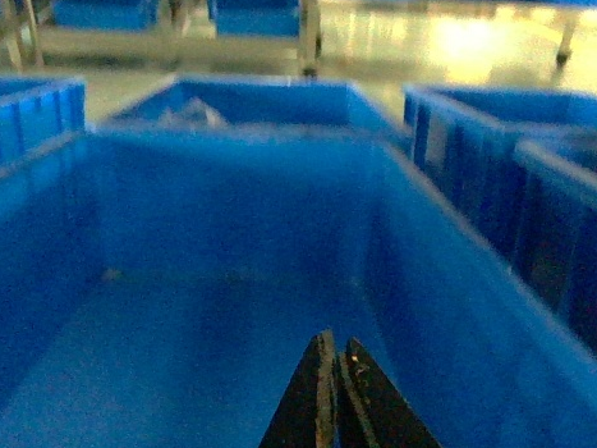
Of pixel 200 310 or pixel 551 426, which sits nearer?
pixel 551 426

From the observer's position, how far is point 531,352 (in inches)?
8.31

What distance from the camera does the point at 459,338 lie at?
0.286m

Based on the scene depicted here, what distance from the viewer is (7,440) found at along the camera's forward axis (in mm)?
349

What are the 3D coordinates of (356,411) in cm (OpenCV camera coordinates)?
(0.9, 2.9, 7.9)

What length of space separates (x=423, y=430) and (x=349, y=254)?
1.560 feet

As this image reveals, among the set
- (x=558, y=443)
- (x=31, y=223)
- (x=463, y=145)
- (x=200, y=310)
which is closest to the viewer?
(x=558, y=443)

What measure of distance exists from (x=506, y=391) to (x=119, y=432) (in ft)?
0.878

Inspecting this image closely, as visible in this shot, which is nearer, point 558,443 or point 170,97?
point 558,443

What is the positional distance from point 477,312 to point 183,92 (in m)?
0.811

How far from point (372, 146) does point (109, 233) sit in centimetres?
29.1

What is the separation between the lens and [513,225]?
0.580 metres

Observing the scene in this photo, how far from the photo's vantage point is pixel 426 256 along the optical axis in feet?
1.162

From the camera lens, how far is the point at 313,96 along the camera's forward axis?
0.965 m

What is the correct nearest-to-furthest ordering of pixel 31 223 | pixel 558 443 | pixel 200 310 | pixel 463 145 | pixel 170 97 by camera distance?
1. pixel 558 443
2. pixel 31 223
3. pixel 200 310
4. pixel 463 145
5. pixel 170 97

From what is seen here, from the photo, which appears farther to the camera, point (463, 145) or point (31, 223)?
point (463, 145)

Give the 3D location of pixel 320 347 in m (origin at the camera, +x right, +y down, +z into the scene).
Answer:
(0.004, 0.023, 0.094)

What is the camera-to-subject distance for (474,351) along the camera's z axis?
265 mm

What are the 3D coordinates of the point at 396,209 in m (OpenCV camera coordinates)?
(0.083, -0.012, 0.439)

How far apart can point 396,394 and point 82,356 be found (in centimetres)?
41.2

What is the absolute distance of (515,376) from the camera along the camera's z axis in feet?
0.726

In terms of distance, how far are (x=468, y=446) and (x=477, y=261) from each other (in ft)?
0.311

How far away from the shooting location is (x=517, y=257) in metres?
0.546
